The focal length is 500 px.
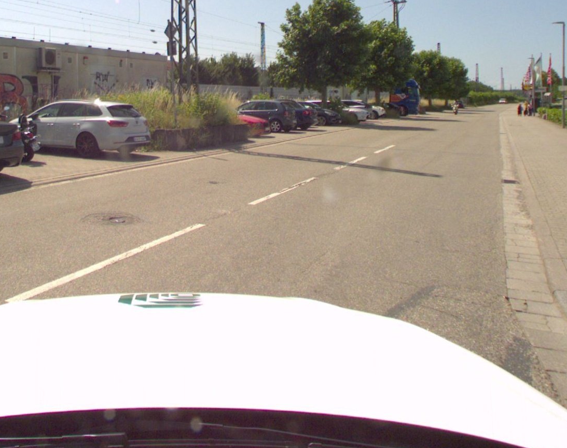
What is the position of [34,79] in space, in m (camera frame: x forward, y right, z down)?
(16.05, -8.79, -4.85)

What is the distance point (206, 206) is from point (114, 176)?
307 centimetres

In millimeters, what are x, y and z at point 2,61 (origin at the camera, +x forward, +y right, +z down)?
(14790, -9379, -5136)

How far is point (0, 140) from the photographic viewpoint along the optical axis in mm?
7595

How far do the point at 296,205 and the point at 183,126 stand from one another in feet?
25.1

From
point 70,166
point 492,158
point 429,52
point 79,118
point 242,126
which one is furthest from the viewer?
point 429,52

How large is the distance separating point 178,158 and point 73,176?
13.0 feet

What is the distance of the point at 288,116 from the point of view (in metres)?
23.0

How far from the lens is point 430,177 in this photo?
1148 cm

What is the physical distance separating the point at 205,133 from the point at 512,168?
25.6 feet

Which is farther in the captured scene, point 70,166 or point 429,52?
point 429,52

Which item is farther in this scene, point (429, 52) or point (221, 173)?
point (429, 52)

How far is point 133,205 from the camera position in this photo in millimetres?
7234

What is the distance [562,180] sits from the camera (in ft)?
38.3

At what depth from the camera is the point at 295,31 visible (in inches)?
1210

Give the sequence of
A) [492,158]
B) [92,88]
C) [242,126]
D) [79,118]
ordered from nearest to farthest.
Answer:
[79,118] < [492,158] < [242,126] < [92,88]

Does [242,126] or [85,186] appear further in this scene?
[242,126]

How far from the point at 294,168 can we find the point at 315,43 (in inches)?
866

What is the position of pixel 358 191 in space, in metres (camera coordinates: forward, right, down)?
(9.37, 1.20, -0.58)

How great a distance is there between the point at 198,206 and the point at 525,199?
5329mm

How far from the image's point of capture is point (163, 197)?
26.1ft

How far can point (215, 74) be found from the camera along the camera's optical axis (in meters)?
65.9

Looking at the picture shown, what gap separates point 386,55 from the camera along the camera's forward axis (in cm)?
4526
